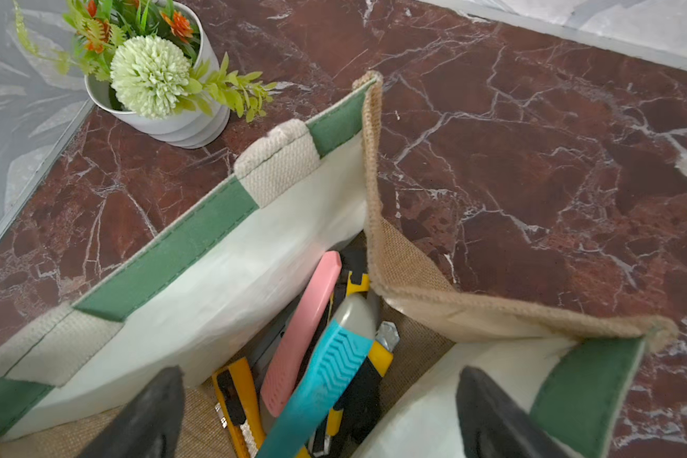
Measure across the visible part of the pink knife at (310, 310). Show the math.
Actual span ~ 14.5 cm
Opposite edges: (267, 410), (336, 252)
Span in the image = sqrt((336 - 267)**2 + (410 - 252)**2) = 172 px
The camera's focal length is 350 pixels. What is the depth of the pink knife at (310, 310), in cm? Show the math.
Distance from the camera = focal length * actual span / span in the image = 350 * 14.5 / 172 = 29.5 cm
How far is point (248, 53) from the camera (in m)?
0.48
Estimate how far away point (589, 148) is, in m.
0.36
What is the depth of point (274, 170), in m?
0.17
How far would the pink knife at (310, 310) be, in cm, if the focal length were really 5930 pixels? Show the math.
Distance from the camera = focal length * actual span / span in the image = 5930 * 14.5 / 172 = 499.9 cm
